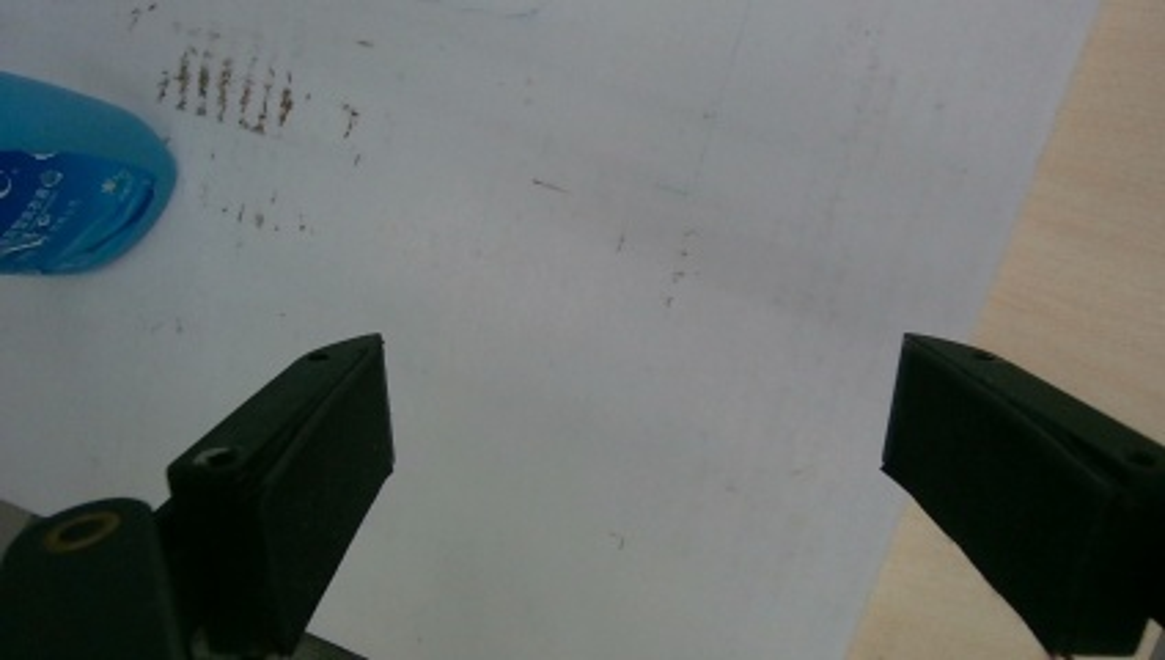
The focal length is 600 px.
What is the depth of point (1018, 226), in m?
0.243
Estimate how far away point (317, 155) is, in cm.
27.4
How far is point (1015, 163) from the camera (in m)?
0.229
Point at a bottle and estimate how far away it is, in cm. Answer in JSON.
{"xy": [75, 177], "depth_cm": 24.1}
